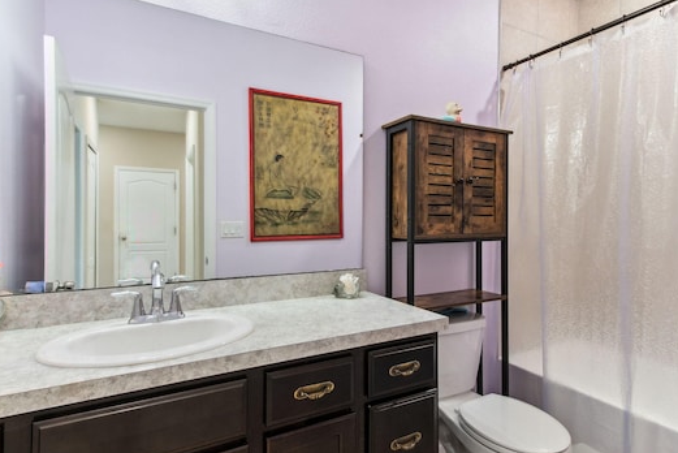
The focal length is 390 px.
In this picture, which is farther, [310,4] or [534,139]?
[534,139]

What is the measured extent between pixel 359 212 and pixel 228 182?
1.88ft

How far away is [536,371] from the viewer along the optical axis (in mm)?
1976

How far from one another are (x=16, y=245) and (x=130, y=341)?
0.45 metres

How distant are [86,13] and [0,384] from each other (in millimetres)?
1113

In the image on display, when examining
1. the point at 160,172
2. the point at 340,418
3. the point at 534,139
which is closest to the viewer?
the point at 340,418

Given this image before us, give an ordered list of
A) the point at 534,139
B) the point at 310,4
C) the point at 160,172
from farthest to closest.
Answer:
the point at 534,139
the point at 310,4
the point at 160,172

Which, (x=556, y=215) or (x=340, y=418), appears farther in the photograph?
(x=556, y=215)

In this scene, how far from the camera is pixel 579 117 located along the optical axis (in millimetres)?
1775

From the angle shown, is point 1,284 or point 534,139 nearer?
point 1,284

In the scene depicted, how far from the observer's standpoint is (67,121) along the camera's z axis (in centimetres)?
128

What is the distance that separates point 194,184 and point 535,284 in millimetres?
1698

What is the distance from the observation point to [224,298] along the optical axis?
1.45m

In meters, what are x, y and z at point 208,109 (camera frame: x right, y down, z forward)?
(-0.47, -0.43, 1.46)

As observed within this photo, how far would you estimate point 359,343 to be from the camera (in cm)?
111

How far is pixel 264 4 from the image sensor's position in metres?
1.56

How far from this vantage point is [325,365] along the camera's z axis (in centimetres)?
106

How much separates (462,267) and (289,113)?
117 cm

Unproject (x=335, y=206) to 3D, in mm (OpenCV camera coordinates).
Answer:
(-13, -87, 1692)

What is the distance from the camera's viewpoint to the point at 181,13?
142 cm

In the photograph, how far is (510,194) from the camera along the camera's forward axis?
2091mm

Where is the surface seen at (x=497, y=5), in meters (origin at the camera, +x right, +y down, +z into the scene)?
(0.89, -1.23, 2.14)

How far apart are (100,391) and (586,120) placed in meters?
2.04
